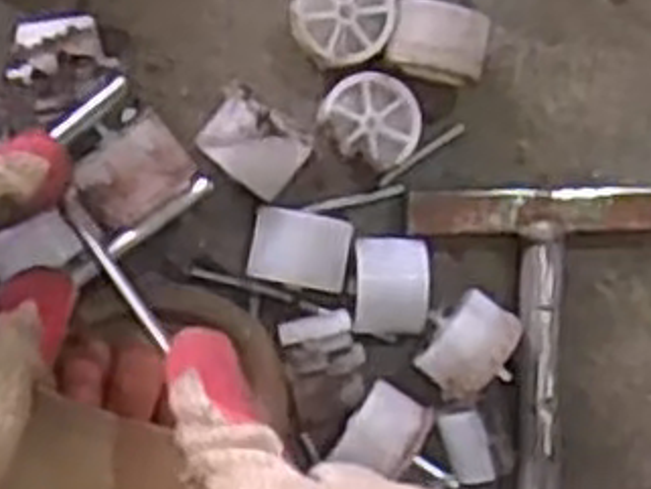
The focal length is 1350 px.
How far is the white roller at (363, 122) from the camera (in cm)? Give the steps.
Edge pixels: (337, 82), (411, 156)
Actual size ~ 3.7 cm
Size in pixels = sqrt((411 - 337)**2 + (156 - 82)**2) = 105 px
Depth = focal length * actual size / size in pixels = 1350 * 3.7 / 105 = 47.6 cm
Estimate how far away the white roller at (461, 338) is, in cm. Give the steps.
Edge pixels: (506, 310), (443, 398)
Actual size ~ 3.8 cm
Size in pixels = sqrt((506 - 443)**2 + (398 - 310)**2) = 108 px
Depth = focal length * actual size / size in pixels = 1350 * 3.8 / 108 = 47.5 cm
